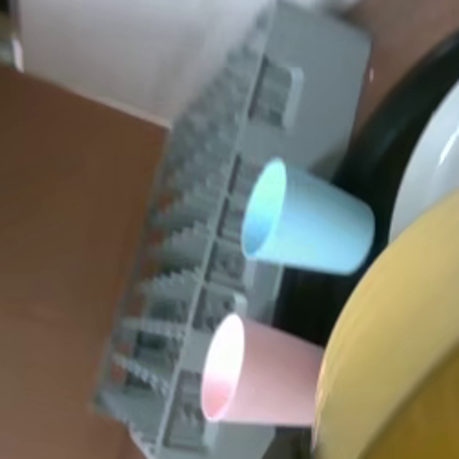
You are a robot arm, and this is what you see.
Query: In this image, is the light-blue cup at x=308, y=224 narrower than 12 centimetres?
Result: yep
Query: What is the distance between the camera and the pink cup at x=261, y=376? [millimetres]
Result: That's 396 millimetres.
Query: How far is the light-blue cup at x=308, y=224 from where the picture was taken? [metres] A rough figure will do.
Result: 0.42 metres.
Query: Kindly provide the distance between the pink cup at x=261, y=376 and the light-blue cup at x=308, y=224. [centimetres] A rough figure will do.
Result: Approximately 11 centimetres.
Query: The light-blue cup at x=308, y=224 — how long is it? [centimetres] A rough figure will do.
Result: I'd guess 10 centimetres.
